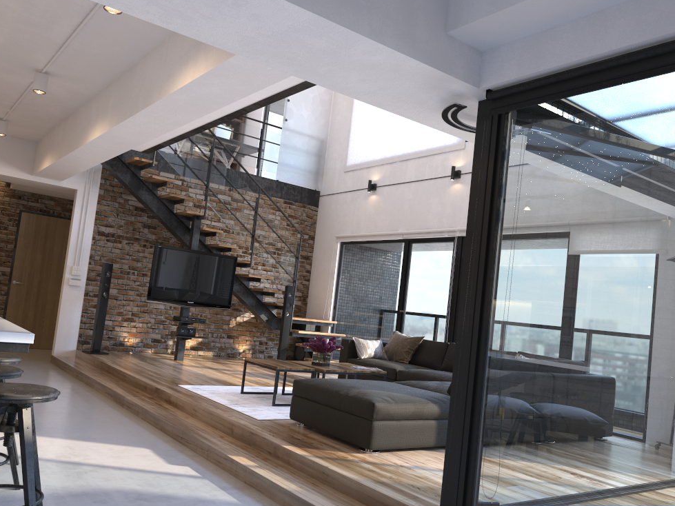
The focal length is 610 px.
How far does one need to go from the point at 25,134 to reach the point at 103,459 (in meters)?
5.27

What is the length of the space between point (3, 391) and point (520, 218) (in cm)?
238

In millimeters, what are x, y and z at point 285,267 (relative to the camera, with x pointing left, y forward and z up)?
(772, 9121, -222)

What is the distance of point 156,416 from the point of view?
4973 millimetres

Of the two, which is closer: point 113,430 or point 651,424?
point 651,424

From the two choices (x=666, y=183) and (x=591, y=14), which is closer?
(x=666, y=183)

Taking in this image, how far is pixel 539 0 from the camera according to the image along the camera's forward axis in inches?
97.6

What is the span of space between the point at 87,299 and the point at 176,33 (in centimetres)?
525

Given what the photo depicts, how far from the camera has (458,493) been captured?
9.43ft

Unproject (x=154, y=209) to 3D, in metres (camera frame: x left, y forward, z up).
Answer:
(2.54, 8.45, 0.60)

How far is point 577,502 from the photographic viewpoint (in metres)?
2.44

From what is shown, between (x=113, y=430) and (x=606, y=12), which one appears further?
(x=113, y=430)

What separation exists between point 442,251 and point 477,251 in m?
5.30

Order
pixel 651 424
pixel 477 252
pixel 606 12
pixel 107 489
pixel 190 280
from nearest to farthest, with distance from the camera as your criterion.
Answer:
pixel 651 424 → pixel 606 12 → pixel 477 252 → pixel 107 489 → pixel 190 280

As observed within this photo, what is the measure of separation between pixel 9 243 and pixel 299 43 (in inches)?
327

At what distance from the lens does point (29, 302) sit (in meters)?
9.51

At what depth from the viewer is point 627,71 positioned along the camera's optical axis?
244 cm

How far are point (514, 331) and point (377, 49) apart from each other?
1.40 metres

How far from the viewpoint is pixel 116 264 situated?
859 cm

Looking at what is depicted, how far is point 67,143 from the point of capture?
6.45 metres

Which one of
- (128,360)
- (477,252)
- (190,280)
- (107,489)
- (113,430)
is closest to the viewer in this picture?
(477,252)

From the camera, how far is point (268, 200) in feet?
33.0

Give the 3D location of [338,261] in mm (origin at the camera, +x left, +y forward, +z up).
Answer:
(-11, 10030, -142)
